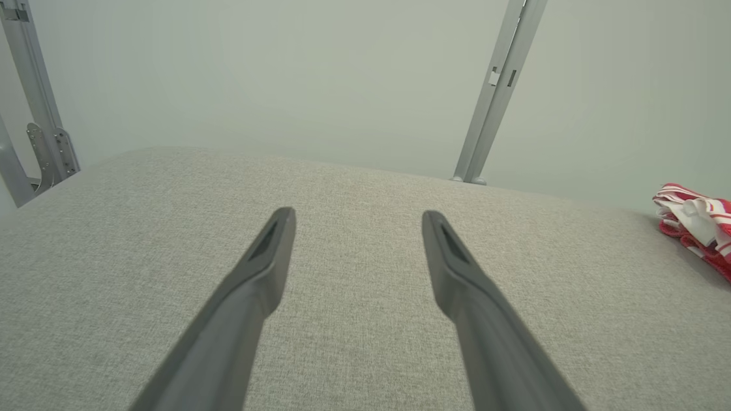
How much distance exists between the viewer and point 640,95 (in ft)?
2.18

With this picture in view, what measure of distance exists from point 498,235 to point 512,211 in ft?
0.24

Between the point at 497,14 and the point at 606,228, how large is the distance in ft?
1.40

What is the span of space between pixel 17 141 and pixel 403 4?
853 mm

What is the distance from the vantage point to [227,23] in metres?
0.56

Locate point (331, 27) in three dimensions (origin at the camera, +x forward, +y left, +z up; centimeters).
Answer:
(58.2, 6.2, 33.0)

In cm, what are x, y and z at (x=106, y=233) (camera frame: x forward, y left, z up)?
(26.1, 22.6, -2.5)

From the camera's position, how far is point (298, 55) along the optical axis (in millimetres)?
603

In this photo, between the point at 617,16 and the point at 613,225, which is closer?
the point at 613,225

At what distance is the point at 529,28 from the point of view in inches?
23.55

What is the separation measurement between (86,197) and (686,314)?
0.58 metres

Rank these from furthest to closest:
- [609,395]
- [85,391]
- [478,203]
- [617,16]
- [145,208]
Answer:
[617,16]
[478,203]
[145,208]
[609,395]
[85,391]

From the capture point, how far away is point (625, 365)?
0.761ft

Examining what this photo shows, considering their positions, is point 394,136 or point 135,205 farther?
point 394,136

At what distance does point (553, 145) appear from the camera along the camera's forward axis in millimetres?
722

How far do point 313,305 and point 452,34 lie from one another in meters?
0.58

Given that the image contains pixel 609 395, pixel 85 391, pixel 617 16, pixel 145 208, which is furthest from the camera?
pixel 617 16

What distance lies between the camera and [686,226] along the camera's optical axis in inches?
14.89

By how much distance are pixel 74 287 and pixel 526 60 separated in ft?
2.48

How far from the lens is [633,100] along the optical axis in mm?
669

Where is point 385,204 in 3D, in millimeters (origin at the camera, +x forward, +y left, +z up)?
(367, -23, 1)

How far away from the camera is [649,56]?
625 millimetres

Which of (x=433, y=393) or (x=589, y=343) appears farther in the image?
(x=589, y=343)
